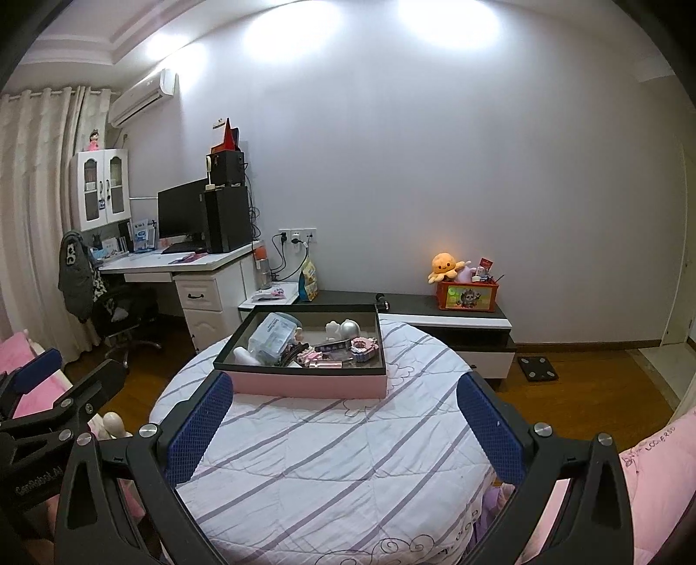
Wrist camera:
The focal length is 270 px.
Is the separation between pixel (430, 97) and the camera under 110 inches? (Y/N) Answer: Y
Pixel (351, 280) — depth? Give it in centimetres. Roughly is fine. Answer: 164 centimetres.
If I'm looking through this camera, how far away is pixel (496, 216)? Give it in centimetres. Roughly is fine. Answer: It's roughly 131 centimetres from the lens.
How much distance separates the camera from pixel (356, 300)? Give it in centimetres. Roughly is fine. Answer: Estimated at 152 centimetres.
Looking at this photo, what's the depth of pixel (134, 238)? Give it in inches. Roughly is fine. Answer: Estimated at 73 inches.
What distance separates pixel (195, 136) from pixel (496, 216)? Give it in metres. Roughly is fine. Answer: That's roughly 2.08 metres.
